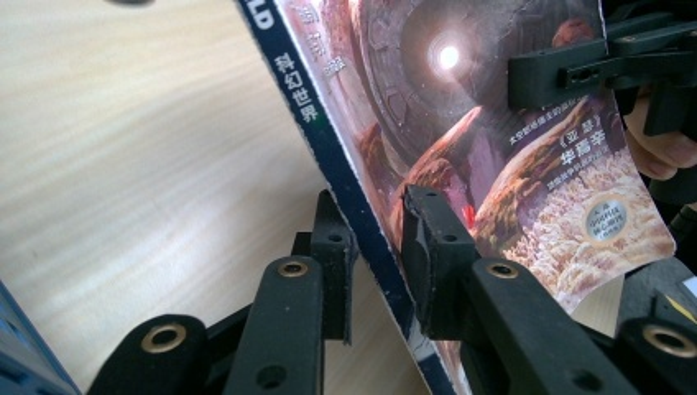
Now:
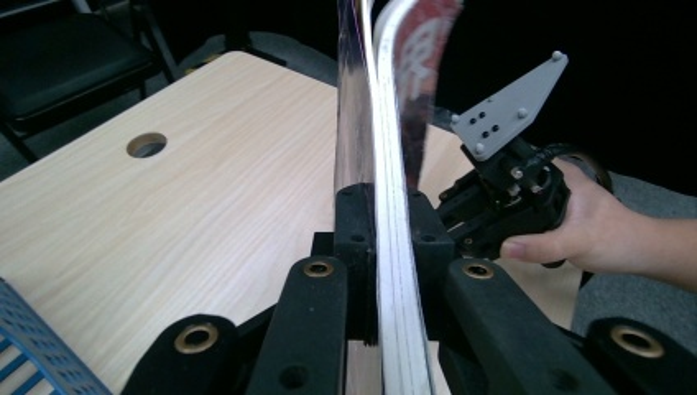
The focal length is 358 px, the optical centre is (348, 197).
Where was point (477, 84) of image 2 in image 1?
hidden
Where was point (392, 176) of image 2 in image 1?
moved
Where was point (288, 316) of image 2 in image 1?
on the gripper
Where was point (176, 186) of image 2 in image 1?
[159, 47]
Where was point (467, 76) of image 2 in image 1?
hidden
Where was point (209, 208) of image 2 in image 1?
[197, 82]
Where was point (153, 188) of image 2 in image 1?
[127, 40]
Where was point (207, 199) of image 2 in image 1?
[197, 73]
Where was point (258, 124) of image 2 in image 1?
hidden
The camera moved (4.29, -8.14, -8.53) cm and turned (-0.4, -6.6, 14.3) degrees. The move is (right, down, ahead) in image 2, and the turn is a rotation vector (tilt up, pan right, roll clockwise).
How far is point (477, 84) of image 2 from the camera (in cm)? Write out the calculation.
Match in image 1: hidden, so can't triangulate
Depth ≈ 123.4 cm
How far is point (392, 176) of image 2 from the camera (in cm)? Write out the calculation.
Match in image 1: it moved, so can't triangulate
Depth ≈ 8.8 cm
